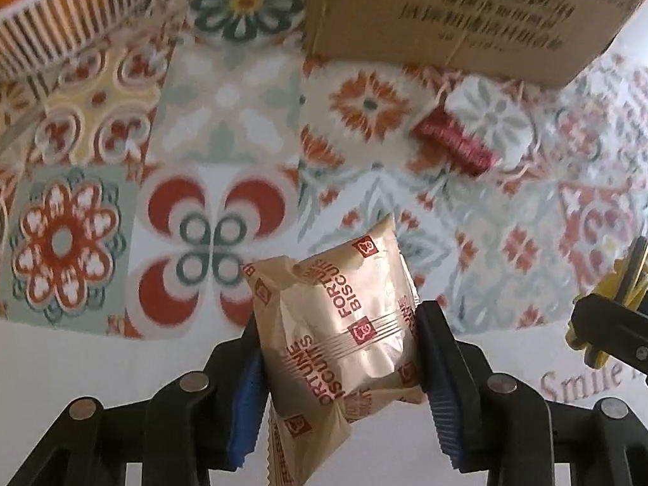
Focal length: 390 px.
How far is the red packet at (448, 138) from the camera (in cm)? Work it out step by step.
Actual size ~ 5.2 cm
Endpoints: (425, 116), (484, 173)
Size in pixels = sqrt((484 - 425)**2 + (173 - 116)**2) = 82 px
Depth = focal length * actual size / size in pixels = 390 * 5.2 / 82 = 24.7 cm
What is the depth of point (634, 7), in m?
0.19
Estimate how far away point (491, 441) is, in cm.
6.1
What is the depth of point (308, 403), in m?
0.08
